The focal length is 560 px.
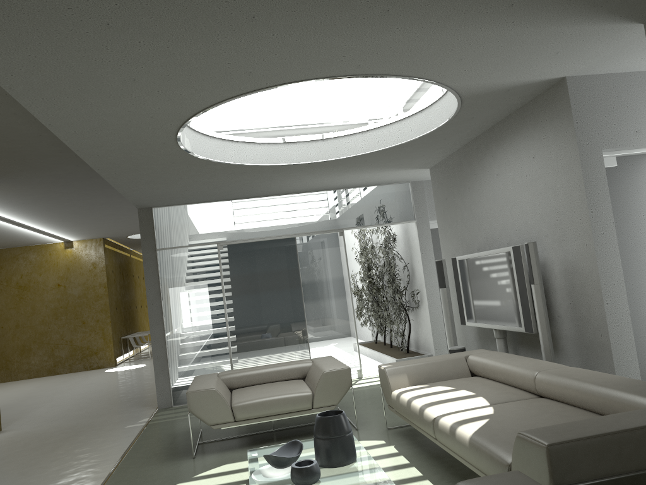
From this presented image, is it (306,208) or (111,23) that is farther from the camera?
(306,208)

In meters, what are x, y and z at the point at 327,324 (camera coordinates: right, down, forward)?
(0.06, 1.14, 7.83)

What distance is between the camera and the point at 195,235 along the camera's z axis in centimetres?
772

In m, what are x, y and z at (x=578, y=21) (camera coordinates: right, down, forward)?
(1.53, -1.32, 3.36)

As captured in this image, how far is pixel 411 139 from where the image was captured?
18.7ft

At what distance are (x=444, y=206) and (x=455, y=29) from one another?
3983 mm

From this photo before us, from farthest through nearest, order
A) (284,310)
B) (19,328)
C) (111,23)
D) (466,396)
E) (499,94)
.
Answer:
(19,328) → (284,310) → (499,94) → (466,396) → (111,23)

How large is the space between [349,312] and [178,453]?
3418mm

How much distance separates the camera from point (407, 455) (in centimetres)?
417

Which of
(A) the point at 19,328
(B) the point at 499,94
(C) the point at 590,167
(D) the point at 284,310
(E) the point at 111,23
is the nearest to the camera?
(E) the point at 111,23

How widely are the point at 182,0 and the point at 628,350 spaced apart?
387 cm

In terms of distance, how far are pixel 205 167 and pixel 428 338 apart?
4.32m

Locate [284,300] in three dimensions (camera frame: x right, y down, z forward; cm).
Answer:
(-53, 81, 778)

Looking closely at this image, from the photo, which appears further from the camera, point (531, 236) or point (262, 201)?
point (262, 201)

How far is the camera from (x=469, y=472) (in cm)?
367

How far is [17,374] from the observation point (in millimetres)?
13771

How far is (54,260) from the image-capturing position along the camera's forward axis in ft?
46.5

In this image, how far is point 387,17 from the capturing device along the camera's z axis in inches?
118

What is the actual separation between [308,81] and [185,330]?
4798mm

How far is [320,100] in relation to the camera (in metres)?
5.01

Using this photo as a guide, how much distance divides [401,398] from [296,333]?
11.7ft

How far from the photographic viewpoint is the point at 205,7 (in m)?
2.65

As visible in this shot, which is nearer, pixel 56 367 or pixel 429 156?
pixel 429 156
